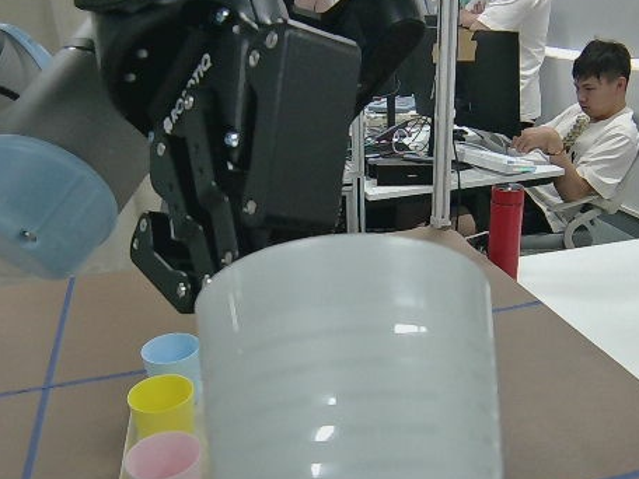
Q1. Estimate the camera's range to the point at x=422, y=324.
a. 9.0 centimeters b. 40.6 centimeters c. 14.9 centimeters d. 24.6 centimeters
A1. c

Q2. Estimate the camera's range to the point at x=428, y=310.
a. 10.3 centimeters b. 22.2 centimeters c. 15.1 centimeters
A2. c

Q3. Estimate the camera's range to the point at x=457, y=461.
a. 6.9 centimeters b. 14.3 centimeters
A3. b

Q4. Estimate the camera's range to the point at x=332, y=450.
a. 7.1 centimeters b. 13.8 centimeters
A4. b

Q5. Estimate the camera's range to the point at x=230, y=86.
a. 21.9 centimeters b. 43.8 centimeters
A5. a

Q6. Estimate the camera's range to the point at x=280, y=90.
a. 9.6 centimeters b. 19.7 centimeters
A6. b

